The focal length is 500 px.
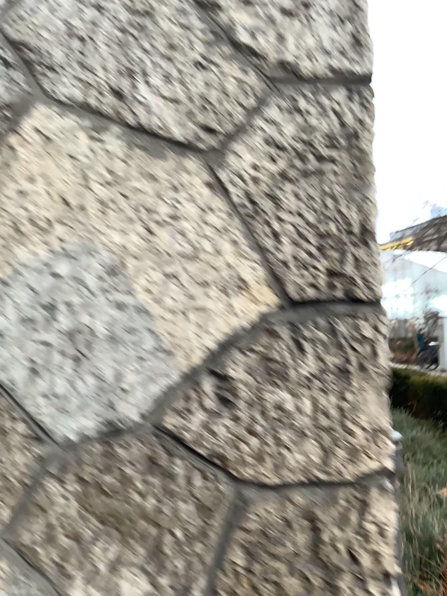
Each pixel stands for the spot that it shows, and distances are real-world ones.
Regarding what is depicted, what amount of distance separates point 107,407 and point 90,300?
19cm

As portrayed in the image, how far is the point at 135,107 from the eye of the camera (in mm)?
932

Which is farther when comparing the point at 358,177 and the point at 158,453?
the point at 358,177

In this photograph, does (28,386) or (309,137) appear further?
(309,137)

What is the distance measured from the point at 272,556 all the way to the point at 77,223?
0.68 m

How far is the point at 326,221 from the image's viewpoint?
0.92 metres

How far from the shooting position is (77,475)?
0.86 metres

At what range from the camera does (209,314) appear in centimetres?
90

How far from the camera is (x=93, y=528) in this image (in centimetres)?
85

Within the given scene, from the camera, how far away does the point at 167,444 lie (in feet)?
2.86

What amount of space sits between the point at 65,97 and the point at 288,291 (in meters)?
0.55

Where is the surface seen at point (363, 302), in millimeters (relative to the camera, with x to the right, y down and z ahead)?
(259, 21, 916)

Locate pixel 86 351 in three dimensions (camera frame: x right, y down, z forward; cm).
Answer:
(-24, 11, 88)

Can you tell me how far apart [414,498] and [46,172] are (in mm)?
2652

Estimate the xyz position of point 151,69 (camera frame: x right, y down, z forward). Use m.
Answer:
(-0.13, -0.42, 0.94)

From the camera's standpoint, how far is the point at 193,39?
0.94 meters

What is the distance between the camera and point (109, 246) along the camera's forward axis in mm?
904

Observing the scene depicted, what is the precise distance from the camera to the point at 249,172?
923mm

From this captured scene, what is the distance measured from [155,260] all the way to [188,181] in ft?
0.52

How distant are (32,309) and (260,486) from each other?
512 mm
